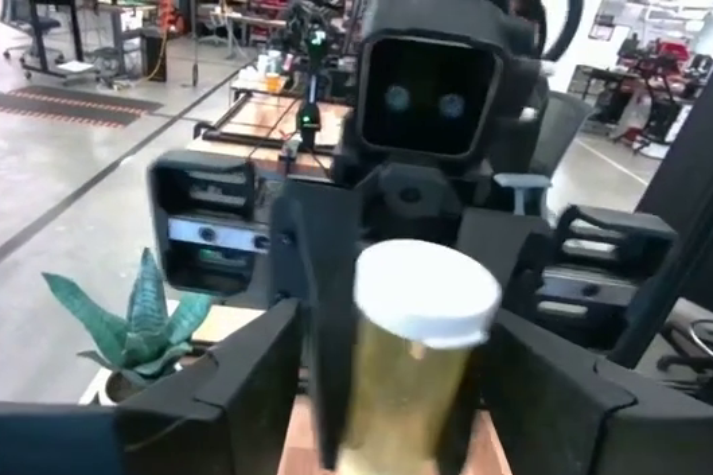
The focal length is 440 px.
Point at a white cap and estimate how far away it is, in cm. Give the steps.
Position in the image: (427, 291)
Edge pixels: (357, 268), (491, 316)
Size in pixels = sqrt((491 - 357)^2 + (316 - 268)^2) = 142 px
True size ≈ 2.7 cm
Distance = focal length * true size / size in pixels = 440 * 2.7 / 142 = 8.4 cm
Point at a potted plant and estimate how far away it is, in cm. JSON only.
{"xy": [140, 341], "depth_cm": 47.3}
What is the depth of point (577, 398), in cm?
6.3
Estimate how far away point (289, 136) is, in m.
1.705
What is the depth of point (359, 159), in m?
0.168
